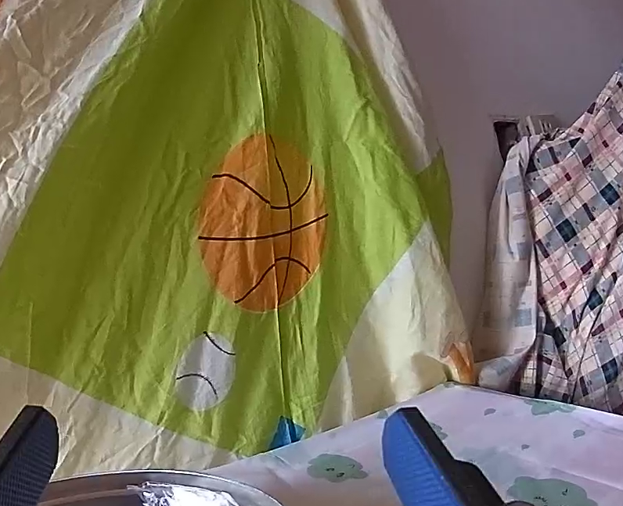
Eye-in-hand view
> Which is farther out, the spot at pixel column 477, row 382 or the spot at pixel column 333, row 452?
spot at pixel column 477, row 382
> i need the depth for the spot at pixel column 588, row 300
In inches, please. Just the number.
21.0
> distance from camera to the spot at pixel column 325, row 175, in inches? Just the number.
18.9
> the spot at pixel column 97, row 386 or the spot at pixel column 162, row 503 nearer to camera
spot at pixel column 162, row 503
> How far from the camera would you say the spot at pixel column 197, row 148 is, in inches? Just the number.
17.0
